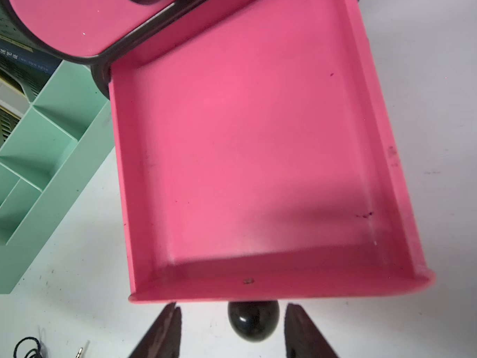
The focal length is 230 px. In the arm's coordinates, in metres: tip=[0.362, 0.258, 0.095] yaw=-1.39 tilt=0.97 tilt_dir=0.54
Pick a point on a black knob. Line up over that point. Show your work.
Black knob: pixel (252, 316)
Going straight down, the gripper lands at: (265, 312)
Error right in the picture ≈ -0.007 m
Error up in the picture ≈ -0.003 m
Picture right, in the arm's axes = (cos(yaw), sin(yaw)) = (cos(-1.39), sin(-1.39)) = (0.180, -0.984)
Picture up, in the arm's axes = (-sin(yaw), cos(yaw)) = (0.984, 0.180)
Move = error right × picture right + error up × picture up = -0.007 × (0.180, -0.984) + (-0.003) × (0.984, 0.180) = (-0.004, 0.006) m
New position = tip + move = (0.362, 0.258) + (-0.004, 0.006) = (0.358, 0.264) m
Distance to move = √((-0.004)² + 0.006²) = 0.007 m
Lined up before moving (within 0.02 m)? 0.007 < 0.02, so yes
